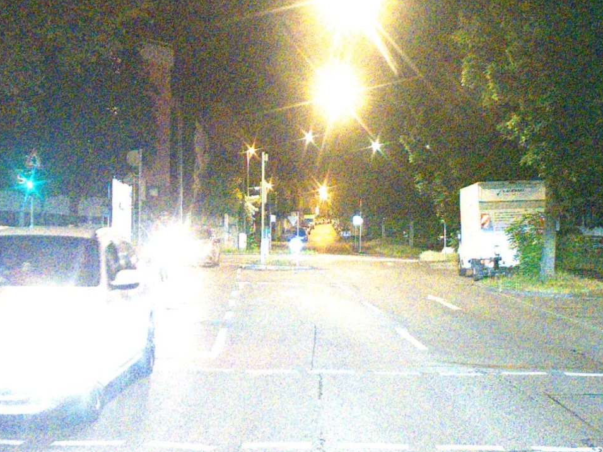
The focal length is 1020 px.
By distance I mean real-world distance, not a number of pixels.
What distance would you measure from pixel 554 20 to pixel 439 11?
16.6m

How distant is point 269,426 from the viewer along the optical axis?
318 inches

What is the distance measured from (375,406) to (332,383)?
1.54 metres

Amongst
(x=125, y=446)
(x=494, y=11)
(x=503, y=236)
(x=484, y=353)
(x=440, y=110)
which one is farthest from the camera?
(x=440, y=110)

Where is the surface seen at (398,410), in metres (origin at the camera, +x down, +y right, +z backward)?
(1.53, 0.84, -8.83)

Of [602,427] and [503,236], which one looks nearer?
[602,427]

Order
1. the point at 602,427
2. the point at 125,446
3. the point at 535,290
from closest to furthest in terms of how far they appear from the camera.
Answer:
the point at 125,446 → the point at 602,427 → the point at 535,290

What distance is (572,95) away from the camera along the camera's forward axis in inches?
1112

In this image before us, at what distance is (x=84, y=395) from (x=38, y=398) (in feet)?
1.16

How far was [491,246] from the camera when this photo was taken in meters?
31.4

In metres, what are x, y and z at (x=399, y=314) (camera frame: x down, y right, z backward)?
(1.59, 1.86, -19.14)

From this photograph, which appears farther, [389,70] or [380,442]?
[389,70]

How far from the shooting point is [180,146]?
69.2 m

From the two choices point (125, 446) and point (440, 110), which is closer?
point (125, 446)

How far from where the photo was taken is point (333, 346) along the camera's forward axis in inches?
542

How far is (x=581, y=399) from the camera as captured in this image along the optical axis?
9.46 metres

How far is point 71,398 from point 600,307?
1534cm

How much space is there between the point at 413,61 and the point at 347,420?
36.5 m

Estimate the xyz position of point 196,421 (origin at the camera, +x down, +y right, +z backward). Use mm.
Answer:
(1510, -851, -8304)

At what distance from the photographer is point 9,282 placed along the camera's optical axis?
397 inches

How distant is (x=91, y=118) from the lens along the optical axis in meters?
48.8

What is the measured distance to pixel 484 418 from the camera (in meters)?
8.51

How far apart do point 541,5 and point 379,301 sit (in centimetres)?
902
